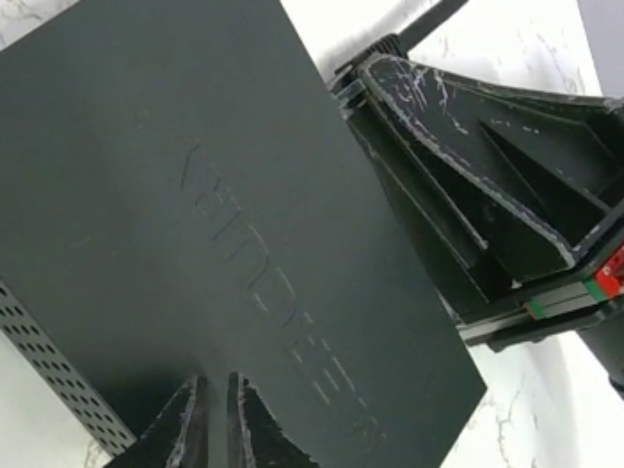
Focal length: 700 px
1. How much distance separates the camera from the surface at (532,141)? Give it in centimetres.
22.7
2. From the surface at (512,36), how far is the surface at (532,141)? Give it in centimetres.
9.5
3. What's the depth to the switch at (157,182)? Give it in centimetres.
14.8
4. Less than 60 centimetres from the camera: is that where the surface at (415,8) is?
Yes
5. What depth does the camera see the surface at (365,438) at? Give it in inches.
7.3
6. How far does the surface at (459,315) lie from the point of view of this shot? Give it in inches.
9.4
